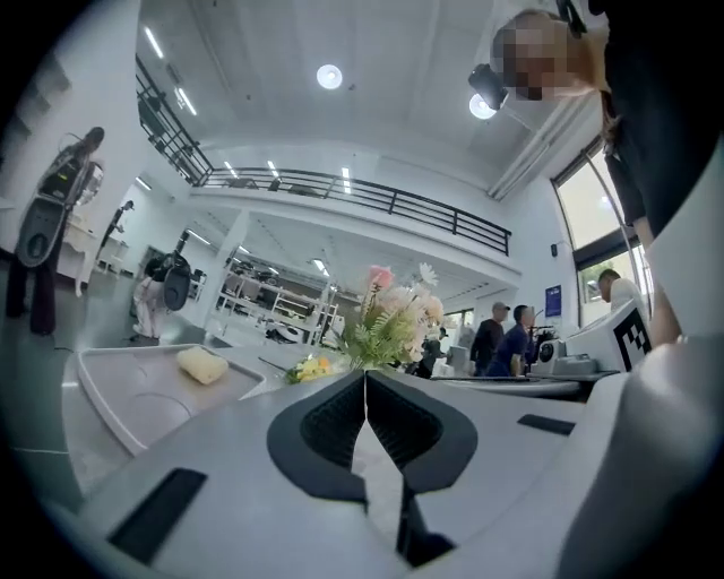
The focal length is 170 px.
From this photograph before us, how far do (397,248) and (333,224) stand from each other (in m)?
1.156

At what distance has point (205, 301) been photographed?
2461mm

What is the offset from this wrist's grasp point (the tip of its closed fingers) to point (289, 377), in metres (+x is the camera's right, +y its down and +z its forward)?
(-0.208, 0.187, 0.294)

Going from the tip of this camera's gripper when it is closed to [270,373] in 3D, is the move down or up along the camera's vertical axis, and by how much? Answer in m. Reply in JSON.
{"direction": "down", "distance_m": 0.200}

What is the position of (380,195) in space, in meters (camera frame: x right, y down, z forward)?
(0.319, -1.759, 3.005)

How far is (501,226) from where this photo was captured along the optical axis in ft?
9.734

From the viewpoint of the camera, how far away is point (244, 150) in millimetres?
3601

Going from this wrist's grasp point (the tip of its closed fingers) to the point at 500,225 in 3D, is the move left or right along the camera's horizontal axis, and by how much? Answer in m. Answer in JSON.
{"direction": "right", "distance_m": 2.928}

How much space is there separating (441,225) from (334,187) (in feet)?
7.253

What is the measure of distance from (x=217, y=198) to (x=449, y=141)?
5.264 metres

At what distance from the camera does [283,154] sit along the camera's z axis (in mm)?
3662

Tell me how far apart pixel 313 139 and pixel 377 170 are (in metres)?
1.853

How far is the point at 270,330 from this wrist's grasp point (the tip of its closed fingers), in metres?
2.812

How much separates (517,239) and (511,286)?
96.2cm

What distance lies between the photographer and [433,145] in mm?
3036

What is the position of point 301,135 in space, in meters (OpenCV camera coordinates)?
(-1.580, -3.868, 3.326)

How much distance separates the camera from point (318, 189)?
304.7 cm

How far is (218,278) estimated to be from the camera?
100.03 inches

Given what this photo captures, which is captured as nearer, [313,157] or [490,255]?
[490,255]

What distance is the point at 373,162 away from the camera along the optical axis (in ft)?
11.492

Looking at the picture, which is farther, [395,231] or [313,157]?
[313,157]

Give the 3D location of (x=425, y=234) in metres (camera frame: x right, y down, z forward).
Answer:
(1.013, -0.863, 2.632)

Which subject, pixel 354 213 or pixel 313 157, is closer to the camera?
pixel 354 213

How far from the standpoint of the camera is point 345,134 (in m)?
3.248

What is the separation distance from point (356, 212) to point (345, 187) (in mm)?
848
